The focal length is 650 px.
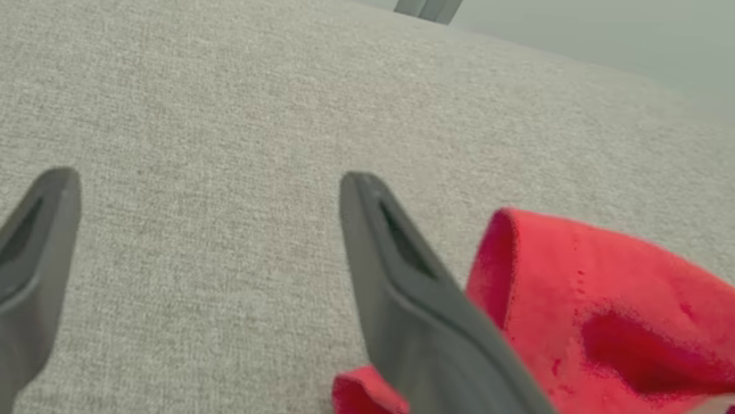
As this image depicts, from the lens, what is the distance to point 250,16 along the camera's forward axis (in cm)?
32.9

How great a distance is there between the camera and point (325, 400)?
0.594ft

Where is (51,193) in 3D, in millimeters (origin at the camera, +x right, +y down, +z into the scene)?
(-46, -2, 88)

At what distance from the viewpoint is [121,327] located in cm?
16.6

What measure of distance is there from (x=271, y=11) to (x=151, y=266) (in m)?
0.206

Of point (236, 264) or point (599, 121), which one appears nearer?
point (236, 264)

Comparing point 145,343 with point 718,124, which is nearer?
point 145,343

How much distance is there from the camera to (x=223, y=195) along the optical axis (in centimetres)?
21.7

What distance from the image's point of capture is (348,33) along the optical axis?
1.184 feet

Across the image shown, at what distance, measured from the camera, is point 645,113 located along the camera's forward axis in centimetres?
42.3

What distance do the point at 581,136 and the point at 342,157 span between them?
0.147 metres

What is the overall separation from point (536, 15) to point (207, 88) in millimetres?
615

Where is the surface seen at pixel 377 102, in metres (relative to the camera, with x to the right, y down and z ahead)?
(0.004, -0.047, 0.303)

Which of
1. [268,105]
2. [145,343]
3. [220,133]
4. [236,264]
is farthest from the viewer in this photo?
[268,105]

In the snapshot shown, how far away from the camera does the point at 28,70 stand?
22.0 centimetres

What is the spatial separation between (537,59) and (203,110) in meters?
0.268

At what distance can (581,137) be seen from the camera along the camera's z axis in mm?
356

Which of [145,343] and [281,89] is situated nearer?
[145,343]

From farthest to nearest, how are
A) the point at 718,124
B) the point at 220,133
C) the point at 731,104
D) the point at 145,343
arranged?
the point at 731,104 > the point at 718,124 > the point at 220,133 > the point at 145,343

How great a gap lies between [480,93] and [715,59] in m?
0.637

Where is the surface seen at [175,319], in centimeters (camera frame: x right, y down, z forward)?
(-5.2, 3.2, 17.6)

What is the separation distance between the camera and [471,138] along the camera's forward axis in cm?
31.0

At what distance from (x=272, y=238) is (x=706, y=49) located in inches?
31.37
